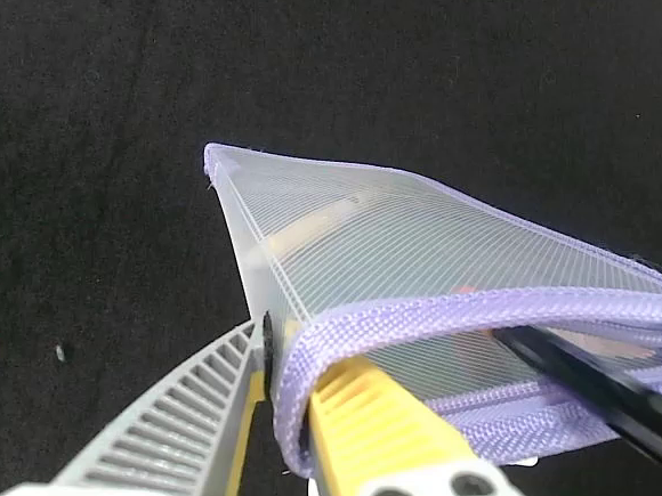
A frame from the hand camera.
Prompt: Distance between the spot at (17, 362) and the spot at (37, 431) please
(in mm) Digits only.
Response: 34

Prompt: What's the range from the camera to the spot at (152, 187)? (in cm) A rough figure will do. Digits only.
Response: 27

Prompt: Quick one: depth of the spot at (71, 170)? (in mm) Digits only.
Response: 264

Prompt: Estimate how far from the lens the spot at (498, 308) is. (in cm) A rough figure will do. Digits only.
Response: 11

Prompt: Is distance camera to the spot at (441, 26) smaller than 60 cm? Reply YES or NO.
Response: YES.

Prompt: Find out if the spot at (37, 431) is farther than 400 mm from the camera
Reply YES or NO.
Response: NO.

